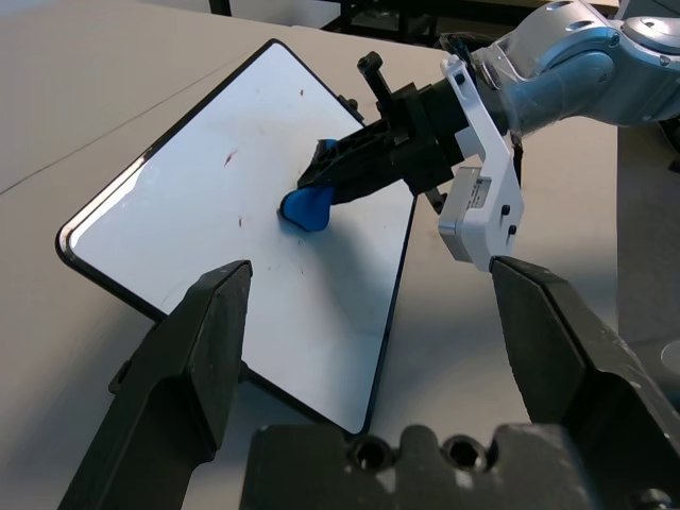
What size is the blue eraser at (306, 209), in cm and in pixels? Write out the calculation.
Physical size ~ 3.1 cm
Edge pixels: (306, 187), (306, 230)
Size in the image = 230 - 187 = 43 px
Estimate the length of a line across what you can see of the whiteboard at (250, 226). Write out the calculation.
Physical size ~ 20.7 cm
Edge pixels: (162, 138), (379, 355)
Size in the image = sqrt((379 - 162)**2 + (355 - 138)**2) = 307 px
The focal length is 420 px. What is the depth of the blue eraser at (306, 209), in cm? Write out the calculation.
Distance = focal length * physical size / size in the image = 420 * 3.1 / 43 = 30.3 cm
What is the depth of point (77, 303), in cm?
32.3
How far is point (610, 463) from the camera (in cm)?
7.6
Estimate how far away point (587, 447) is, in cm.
8.1
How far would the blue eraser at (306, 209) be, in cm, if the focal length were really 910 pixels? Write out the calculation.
Distance = focal length * physical size / size in the image = 910 * 3.1 / 43 = 65.6 cm
